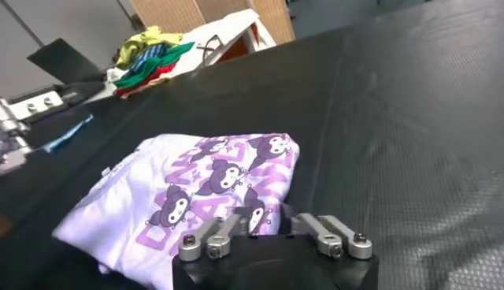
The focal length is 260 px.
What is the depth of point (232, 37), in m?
1.017
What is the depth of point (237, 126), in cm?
40.3
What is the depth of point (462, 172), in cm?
19.8
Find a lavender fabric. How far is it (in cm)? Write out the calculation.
Pixel: (181, 182)
Endpoints: (88, 252), (293, 142)
Size in the image = √((293 − 88)² + (252 − 142)²) = 233 px
Physical size ≈ 23.9 cm
Distance from the camera = focal length × physical size / size in the image = 260 × 23.9 / 233 = 26.7 cm
